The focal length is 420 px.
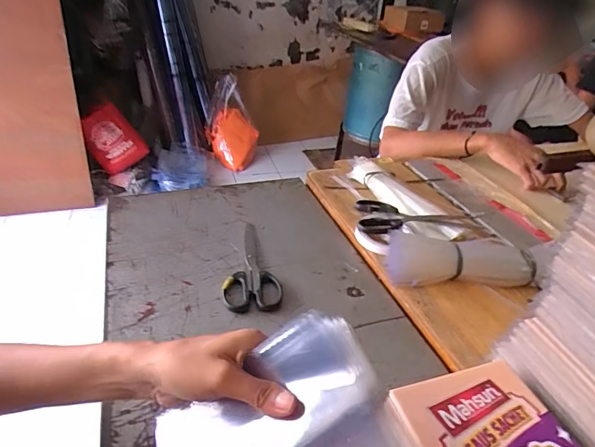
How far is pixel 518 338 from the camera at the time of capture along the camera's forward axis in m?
0.410

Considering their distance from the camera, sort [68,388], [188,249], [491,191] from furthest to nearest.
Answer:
1. [491,191]
2. [188,249]
3. [68,388]

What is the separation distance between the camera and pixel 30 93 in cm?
176.1

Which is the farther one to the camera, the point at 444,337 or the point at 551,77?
the point at 551,77

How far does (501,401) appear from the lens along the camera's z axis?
1.217 ft

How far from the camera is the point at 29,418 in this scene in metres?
1.136

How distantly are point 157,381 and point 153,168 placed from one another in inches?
95.21

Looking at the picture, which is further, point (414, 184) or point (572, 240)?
point (414, 184)

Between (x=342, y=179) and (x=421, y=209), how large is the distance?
17.3cm

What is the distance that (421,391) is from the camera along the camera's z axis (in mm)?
374

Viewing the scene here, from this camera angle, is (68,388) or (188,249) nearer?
(68,388)

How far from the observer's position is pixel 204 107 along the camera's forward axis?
9.147ft

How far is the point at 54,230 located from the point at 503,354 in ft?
7.413

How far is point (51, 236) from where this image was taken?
2152 mm

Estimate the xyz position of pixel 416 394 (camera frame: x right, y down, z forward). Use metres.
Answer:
(0.105, 0.151, 0.371)

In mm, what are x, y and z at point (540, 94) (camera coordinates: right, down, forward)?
(648, -343, 1117)

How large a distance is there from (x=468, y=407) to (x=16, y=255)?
7.529 ft

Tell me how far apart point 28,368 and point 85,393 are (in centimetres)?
5.2

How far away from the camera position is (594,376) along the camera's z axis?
1.139ft

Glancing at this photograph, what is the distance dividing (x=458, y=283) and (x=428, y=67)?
63.6 cm

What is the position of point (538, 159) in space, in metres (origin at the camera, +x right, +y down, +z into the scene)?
(0.437, -0.116, 0.760)

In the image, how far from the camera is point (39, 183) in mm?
2245

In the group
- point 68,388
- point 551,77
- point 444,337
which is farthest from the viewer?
point 551,77
